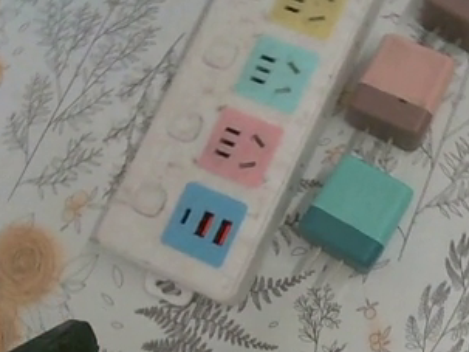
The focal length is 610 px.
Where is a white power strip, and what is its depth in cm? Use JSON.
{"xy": [249, 101], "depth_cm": 30.5}
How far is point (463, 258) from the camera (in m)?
0.310
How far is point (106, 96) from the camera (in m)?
0.349
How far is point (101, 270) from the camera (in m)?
0.332
